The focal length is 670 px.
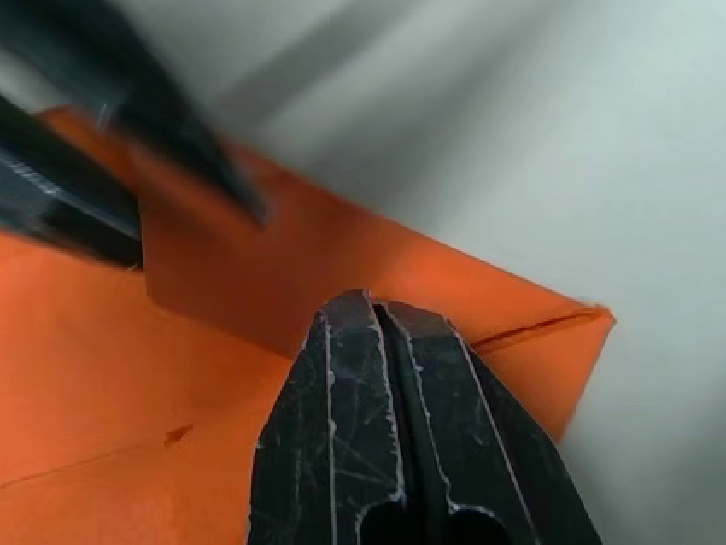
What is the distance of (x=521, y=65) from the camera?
13.3 cm

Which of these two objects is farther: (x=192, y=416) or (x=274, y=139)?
(x=274, y=139)

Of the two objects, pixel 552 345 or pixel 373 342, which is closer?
pixel 373 342

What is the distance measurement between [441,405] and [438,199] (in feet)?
0.193

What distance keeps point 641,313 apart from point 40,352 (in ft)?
0.316

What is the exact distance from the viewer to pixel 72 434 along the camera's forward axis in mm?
101

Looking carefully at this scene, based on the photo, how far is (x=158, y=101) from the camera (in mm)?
98

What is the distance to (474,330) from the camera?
3.94 inches

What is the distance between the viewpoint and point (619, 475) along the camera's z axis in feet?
0.308

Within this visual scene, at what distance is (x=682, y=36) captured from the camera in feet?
0.430

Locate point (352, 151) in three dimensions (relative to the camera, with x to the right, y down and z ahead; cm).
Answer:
(-0.2, -2.4, 12.9)

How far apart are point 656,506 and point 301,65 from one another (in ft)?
0.347

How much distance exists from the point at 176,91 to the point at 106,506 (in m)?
0.062

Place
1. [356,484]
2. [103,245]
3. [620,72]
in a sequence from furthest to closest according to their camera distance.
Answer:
1. [620,72]
2. [103,245]
3. [356,484]

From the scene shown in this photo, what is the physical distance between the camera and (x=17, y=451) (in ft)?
0.330

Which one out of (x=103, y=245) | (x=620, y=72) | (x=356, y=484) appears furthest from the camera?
(x=620, y=72)

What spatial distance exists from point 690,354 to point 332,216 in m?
0.062

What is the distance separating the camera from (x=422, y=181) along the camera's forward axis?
0.123m

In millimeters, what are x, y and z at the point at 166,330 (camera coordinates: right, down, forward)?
(-32, 9, 108)

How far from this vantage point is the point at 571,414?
99mm

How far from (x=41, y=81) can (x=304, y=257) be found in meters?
0.051

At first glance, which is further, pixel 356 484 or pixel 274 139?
pixel 274 139

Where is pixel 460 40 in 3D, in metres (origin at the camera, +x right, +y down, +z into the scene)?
(0.020, -0.049, 0.139)
